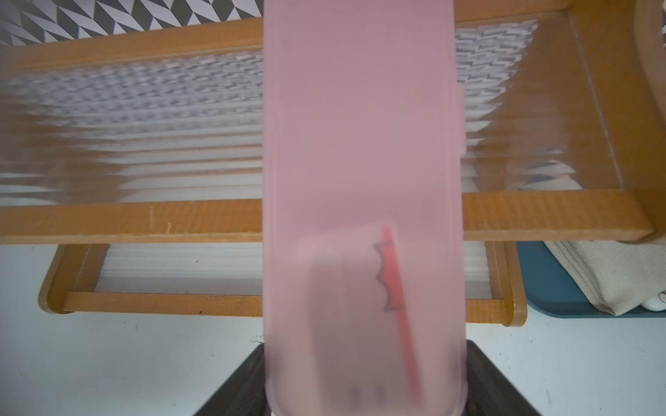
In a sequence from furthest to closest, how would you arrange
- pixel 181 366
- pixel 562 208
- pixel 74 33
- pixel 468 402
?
1. pixel 74 33
2. pixel 181 366
3. pixel 562 208
4. pixel 468 402

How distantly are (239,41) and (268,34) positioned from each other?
0.255 ft

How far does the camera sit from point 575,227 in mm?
94

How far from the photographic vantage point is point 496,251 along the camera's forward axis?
0.730ft

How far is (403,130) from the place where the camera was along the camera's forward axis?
82mm

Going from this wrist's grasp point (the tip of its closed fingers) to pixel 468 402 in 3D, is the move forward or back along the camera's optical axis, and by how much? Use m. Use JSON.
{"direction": "back", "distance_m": 0.020}

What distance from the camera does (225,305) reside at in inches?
9.22

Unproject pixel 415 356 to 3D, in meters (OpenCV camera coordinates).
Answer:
(0.023, 0.042, 0.075)

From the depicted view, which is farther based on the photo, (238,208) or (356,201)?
(238,208)

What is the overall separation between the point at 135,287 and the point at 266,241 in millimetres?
292

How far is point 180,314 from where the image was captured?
23.8 centimetres

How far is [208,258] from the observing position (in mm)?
266

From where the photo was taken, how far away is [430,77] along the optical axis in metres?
0.084

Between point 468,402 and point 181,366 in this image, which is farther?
point 181,366

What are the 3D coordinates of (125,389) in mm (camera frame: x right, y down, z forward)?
(-232, 171, 246)

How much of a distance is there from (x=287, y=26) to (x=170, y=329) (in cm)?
30.5

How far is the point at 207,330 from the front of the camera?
0.830 feet

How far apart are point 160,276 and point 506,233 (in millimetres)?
332

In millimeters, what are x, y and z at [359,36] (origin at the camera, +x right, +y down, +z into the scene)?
(6, -61, 85)

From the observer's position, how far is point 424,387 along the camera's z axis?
73mm

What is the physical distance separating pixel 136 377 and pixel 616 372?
46.9 cm

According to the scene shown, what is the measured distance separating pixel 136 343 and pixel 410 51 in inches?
14.21

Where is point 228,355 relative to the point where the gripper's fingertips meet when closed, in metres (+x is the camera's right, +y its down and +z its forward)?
(-0.127, 0.087, 0.150)

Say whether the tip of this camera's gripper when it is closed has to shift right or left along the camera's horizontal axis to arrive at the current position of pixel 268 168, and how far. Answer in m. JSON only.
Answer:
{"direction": "left", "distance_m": 0.032}

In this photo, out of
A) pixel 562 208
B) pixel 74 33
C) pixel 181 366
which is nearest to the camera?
pixel 562 208

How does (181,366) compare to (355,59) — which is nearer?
(355,59)

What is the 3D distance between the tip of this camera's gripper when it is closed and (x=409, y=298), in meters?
0.035
